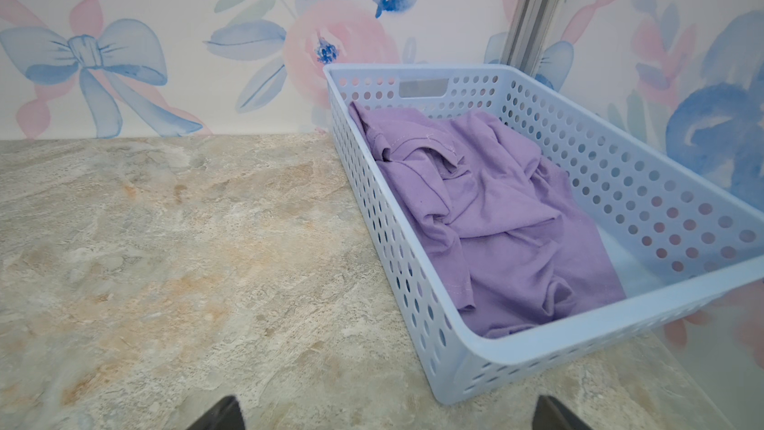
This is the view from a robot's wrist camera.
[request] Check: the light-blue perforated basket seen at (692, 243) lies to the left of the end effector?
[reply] nope
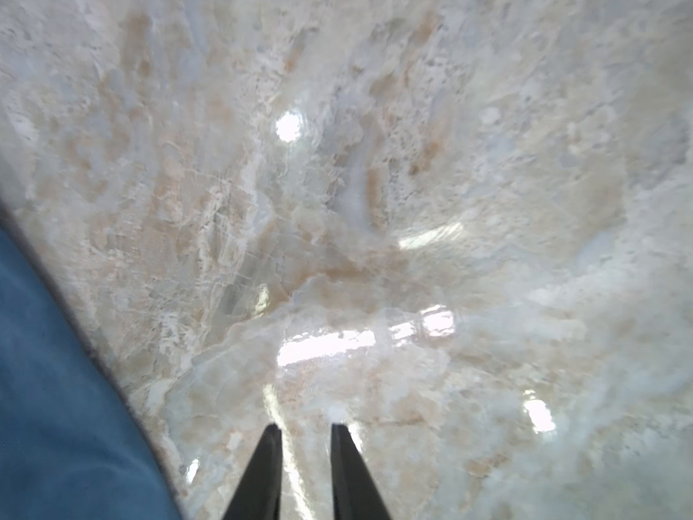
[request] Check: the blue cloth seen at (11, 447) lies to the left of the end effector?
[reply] yep
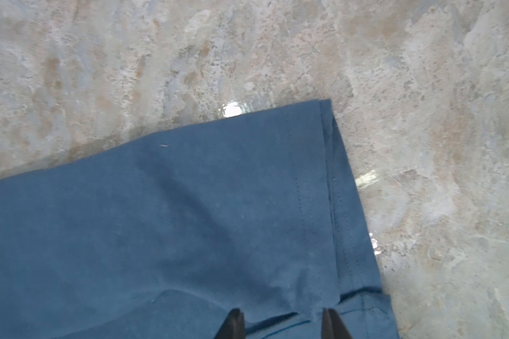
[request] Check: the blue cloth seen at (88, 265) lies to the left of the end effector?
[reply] yep
